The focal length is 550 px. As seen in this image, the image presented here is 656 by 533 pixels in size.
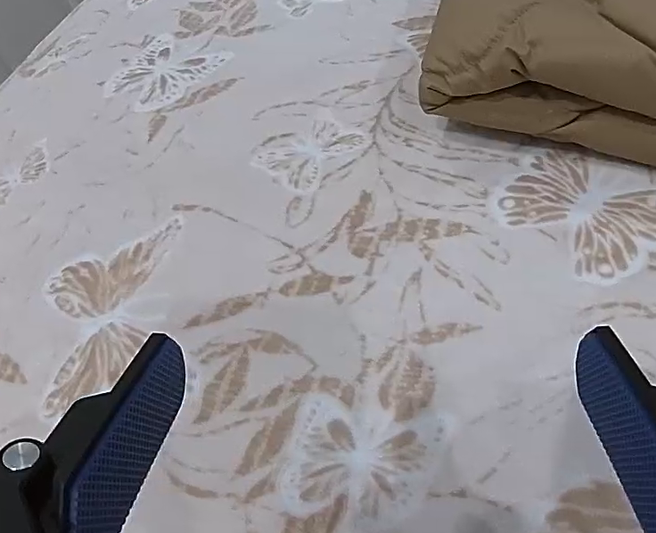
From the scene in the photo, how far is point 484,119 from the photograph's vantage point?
0.293 meters

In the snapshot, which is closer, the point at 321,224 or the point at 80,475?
the point at 80,475

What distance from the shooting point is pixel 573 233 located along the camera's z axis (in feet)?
0.877

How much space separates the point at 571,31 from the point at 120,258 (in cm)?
28.4

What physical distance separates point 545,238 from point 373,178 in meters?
0.105

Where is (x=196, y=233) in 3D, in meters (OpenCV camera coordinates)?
(-0.077, -0.018, 0.318)

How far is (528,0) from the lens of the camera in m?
0.256

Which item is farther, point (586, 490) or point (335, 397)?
point (335, 397)

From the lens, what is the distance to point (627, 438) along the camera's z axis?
8.6 centimetres

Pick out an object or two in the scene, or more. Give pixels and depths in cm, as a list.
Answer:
- bed (291, 219): 31.1 cm
- tan quilted garment (629, 5): 23.3 cm

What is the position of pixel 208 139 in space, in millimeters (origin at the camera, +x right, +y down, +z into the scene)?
(-84, -86, 368)

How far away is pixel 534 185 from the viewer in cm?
28.8

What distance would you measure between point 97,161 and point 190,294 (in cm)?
15.8

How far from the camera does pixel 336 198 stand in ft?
1.030

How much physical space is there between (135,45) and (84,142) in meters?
0.135

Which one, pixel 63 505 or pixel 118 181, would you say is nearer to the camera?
pixel 63 505

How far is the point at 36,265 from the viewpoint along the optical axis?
0.328 metres

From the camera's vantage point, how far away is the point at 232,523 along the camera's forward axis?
22.0 centimetres
